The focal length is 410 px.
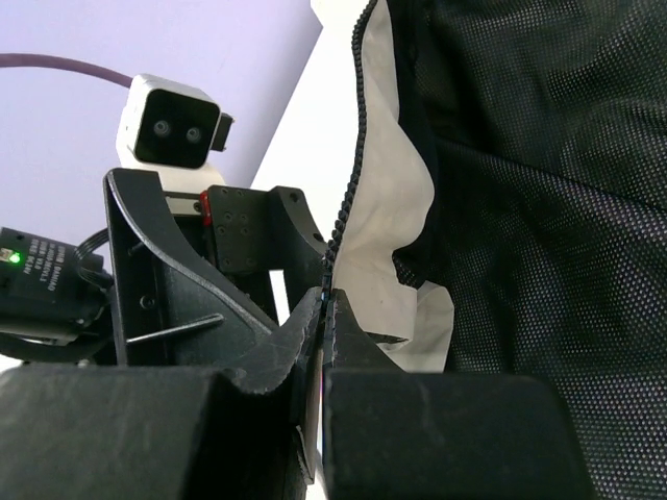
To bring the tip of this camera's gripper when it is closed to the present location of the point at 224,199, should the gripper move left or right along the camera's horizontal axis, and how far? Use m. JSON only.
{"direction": "left", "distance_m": 0.058}

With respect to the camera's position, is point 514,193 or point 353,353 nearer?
point 353,353

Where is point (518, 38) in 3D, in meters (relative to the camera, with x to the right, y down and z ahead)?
(0.131, -0.155, 0.301)

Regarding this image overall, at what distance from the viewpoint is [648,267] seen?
212mm

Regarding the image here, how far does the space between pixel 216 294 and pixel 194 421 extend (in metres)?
0.120

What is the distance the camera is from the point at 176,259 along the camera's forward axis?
15.7 cm

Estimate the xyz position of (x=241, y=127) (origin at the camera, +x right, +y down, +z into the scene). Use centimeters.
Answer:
(-16.9, -20.2, 68.8)

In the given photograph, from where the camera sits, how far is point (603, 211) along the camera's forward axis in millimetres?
235

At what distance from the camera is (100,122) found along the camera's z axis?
0.586 metres

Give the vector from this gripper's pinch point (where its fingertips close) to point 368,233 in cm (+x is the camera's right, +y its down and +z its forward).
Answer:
(1.7, -2.5, 2.8)

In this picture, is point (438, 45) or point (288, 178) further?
point (288, 178)

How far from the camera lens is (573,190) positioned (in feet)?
0.829

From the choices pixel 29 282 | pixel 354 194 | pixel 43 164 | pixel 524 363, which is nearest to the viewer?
pixel 354 194

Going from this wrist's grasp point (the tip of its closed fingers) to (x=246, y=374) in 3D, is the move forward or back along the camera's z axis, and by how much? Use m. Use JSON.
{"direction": "back", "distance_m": 0.075}

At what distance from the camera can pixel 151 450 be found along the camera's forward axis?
0.098ft

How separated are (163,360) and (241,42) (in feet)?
1.951

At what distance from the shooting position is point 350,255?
0.562 ft

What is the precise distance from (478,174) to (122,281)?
25.6cm

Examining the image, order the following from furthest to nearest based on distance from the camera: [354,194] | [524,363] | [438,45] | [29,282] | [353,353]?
[438,45]
[524,363]
[29,282]
[354,194]
[353,353]

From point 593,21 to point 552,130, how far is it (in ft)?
0.227

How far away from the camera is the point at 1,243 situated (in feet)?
0.689

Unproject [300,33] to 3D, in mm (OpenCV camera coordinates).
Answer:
(-68, -351, 669)

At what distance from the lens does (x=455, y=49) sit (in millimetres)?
347

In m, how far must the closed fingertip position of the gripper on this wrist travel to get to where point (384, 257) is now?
0.054

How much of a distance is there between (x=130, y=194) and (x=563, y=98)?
27.0 cm

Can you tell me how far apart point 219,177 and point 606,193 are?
22.8 centimetres

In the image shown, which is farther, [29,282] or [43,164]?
[43,164]
